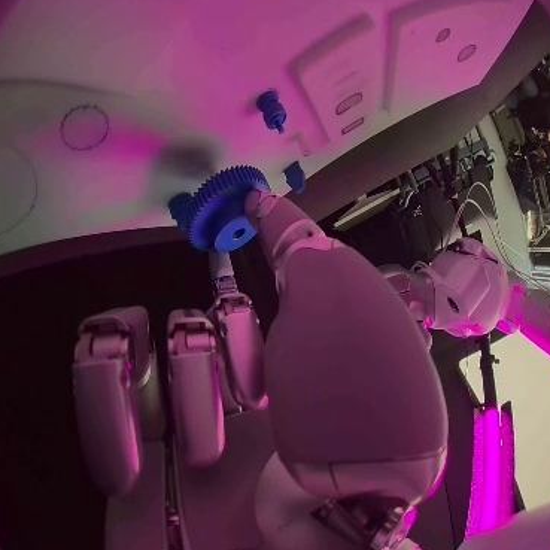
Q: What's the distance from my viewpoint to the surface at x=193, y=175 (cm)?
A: 14.3 cm
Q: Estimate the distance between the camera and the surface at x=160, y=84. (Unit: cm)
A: 6.7 cm
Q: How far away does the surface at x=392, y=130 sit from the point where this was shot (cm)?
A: 21.7 cm
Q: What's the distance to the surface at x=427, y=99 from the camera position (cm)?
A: 15.3 cm
